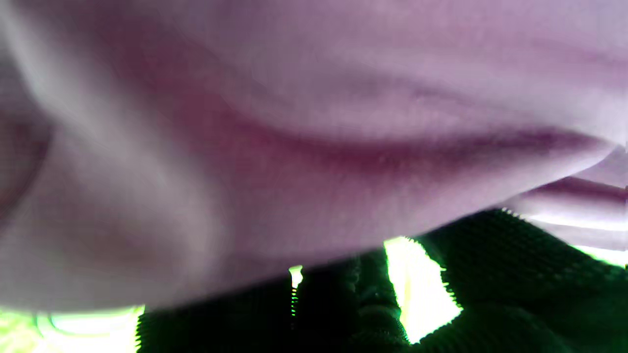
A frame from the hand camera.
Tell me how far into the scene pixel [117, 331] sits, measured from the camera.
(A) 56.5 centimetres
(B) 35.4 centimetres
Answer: B
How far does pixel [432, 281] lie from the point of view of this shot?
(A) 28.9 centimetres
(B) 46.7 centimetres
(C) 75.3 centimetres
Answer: B
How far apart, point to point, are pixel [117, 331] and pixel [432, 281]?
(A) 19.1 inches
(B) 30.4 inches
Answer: A
